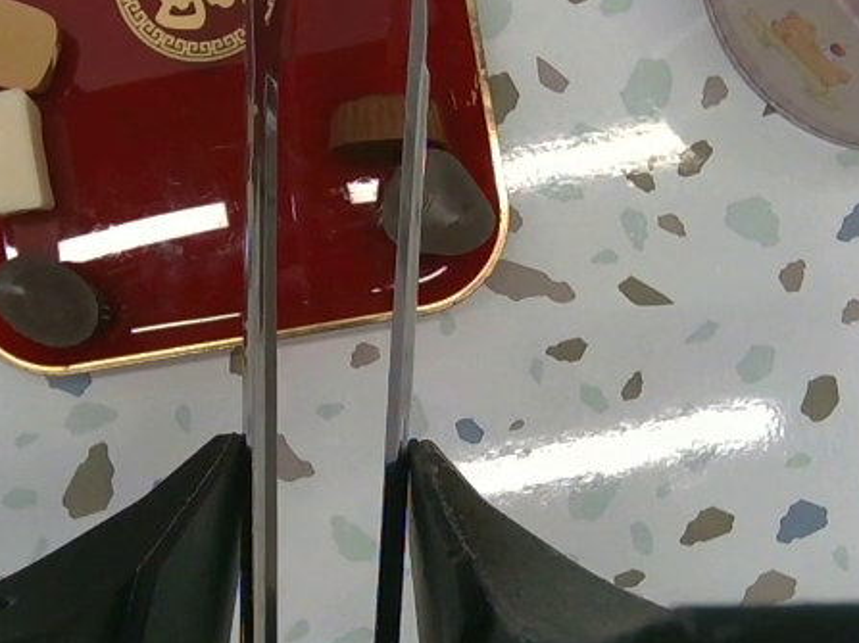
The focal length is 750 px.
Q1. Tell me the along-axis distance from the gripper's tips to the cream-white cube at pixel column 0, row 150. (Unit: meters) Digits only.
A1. 0.11

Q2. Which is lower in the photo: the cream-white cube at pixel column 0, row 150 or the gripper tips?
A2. the gripper tips

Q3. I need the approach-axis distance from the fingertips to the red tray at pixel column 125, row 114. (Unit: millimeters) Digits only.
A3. 132

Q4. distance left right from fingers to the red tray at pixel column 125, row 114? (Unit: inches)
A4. left: 3

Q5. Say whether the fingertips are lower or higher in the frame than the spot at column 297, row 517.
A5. higher

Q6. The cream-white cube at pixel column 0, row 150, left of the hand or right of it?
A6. left

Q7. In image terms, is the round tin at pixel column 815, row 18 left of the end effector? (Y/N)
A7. N

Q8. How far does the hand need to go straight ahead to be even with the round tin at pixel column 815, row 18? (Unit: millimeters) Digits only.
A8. 116

